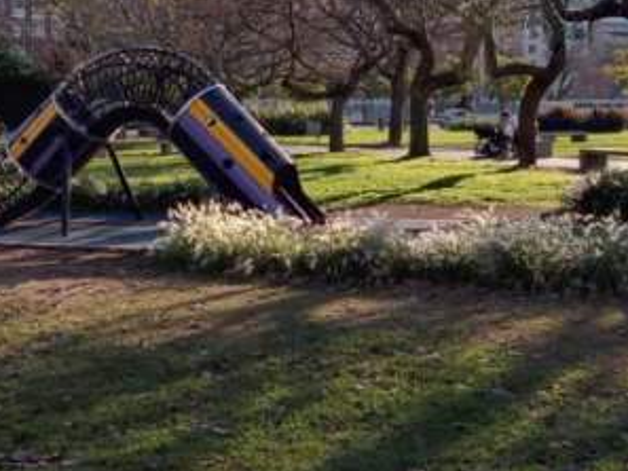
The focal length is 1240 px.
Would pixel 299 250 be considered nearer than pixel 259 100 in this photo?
Yes

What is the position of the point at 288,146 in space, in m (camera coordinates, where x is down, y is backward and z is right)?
(-2.88, -40.08, -0.82)

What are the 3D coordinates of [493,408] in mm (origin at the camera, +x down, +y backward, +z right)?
(904, -6600, 941)

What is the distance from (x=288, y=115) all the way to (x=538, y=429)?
45271 millimetres

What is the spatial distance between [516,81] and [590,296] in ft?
178

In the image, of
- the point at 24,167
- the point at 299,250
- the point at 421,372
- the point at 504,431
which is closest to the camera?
the point at 504,431

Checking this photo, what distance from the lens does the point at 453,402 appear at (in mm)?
6708

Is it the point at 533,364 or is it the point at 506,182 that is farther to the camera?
the point at 506,182

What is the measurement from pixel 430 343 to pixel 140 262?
183 inches

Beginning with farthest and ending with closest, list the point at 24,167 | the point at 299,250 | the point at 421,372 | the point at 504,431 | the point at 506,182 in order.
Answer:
the point at 506,182 → the point at 24,167 → the point at 299,250 → the point at 421,372 → the point at 504,431

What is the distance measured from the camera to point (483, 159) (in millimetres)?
29928

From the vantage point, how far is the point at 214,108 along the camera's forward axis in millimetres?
14221

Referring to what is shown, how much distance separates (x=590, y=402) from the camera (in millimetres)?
6761

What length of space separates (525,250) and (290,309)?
7.30 ft

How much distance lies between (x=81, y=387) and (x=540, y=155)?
26282mm

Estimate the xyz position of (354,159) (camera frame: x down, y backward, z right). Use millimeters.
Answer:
(-1790, -29029, 939)

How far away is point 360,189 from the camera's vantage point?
66.0 feet

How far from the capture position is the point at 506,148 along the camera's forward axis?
31187mm

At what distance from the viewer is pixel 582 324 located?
8.95 meters

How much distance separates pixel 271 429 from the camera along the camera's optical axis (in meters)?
6.20

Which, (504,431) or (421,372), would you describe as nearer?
(504,431)

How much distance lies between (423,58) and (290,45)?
536 centimetres

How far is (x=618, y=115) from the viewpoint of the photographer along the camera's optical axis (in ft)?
174
